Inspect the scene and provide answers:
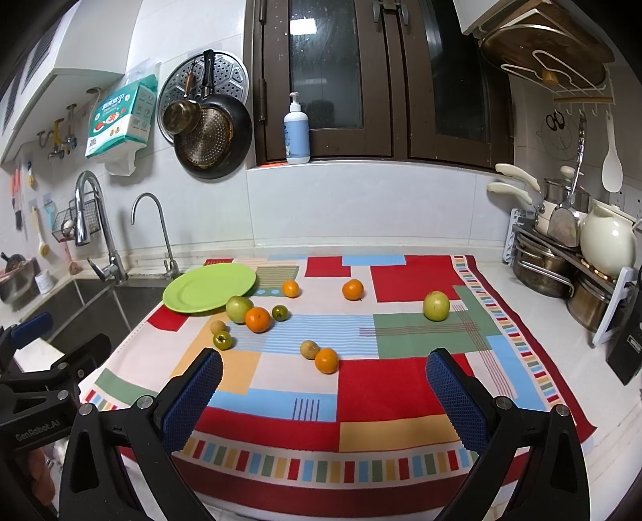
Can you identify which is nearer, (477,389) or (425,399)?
(477,389)

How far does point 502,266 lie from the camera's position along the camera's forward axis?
1.904ft

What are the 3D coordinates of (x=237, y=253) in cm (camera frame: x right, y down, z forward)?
(-24.0, -6.0, 65.2)

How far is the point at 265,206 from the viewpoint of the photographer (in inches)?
23.60

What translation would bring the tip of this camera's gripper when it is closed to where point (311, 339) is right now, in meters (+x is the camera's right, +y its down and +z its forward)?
(-0.021, 0.061, 0.244)

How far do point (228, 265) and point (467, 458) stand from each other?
2.024ft

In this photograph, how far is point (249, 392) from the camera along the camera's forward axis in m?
0.278

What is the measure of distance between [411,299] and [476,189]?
36.7cm

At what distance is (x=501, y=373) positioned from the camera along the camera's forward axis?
0.267m

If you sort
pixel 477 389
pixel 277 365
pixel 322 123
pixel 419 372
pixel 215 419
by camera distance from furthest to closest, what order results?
pixel 322 123
pixel 277 365
pixel 419 372
pixel 215 419
pixel 477 389

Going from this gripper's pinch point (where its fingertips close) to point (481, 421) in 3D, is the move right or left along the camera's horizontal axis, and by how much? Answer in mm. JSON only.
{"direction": "right", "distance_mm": 49}

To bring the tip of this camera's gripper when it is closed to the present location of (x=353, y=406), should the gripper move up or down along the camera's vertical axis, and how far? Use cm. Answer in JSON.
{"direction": "down", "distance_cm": 11.6}

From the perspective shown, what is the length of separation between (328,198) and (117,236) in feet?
2.532

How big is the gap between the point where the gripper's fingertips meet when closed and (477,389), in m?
0.080

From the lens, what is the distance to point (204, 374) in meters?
0.087

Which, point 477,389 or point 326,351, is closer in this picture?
point 477,389

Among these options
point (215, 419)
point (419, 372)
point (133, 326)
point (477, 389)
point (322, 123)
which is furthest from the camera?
point (322, 123)

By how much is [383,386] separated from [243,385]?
179 mm

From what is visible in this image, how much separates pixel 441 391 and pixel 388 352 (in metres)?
0.260

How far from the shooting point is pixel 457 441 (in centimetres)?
19.5

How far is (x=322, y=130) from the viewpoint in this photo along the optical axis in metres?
0.566

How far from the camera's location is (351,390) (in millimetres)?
281

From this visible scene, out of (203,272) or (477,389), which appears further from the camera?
(203,272)

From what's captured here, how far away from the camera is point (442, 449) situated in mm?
191

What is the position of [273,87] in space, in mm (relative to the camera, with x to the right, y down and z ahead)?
(-137, -505, 511)

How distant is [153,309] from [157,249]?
31.4cm

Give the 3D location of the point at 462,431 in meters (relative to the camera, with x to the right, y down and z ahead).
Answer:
(0.051, 0.057, 0.067)
